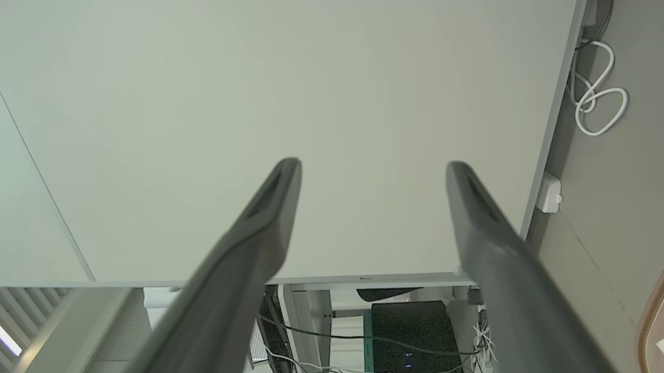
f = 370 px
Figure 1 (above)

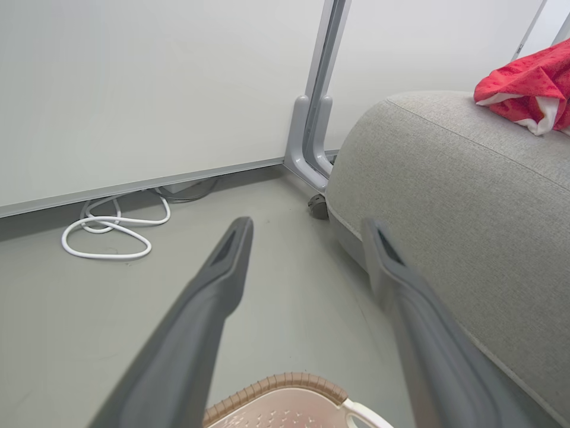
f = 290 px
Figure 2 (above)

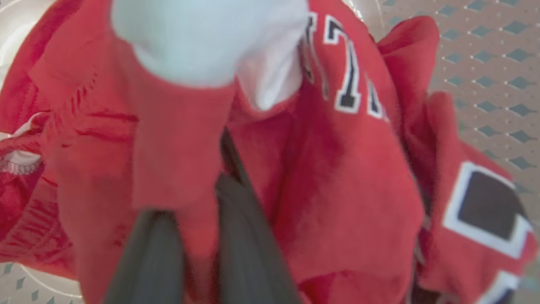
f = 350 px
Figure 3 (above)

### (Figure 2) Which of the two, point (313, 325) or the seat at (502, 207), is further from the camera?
point (313, 325)

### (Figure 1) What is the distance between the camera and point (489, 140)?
77.0 cm

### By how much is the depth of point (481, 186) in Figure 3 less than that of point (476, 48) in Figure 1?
55.5 cm

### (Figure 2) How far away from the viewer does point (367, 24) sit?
64.4 cm

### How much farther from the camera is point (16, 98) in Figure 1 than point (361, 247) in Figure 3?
66.8 cm

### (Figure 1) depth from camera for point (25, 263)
104.2 cm

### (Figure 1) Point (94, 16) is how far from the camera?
66.4 cm

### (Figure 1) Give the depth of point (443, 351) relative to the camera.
193.4 cm

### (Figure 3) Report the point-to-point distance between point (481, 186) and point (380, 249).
3.2 cm

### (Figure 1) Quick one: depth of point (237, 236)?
8.1 cm

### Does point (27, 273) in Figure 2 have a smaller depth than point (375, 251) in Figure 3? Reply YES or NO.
NO

